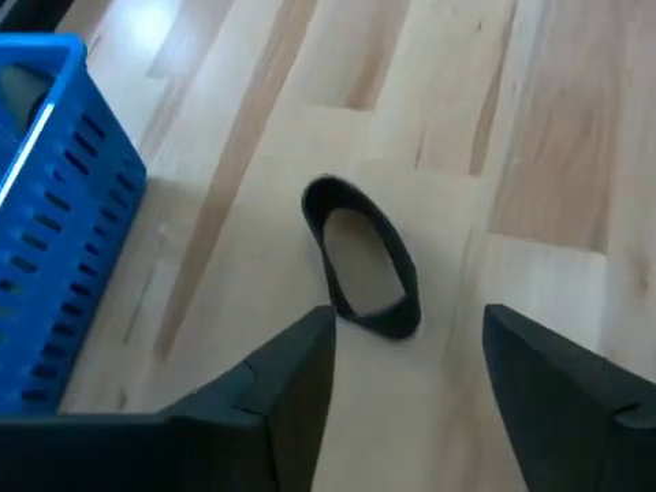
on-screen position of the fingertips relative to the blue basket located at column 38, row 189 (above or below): Below
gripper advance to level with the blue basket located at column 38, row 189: 2.7 centimeters
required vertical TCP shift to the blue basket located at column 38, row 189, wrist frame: Up: 2.9 centimeters
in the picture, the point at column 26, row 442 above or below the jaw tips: Below
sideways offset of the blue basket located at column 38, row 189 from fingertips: Left: 10.6 centimeters
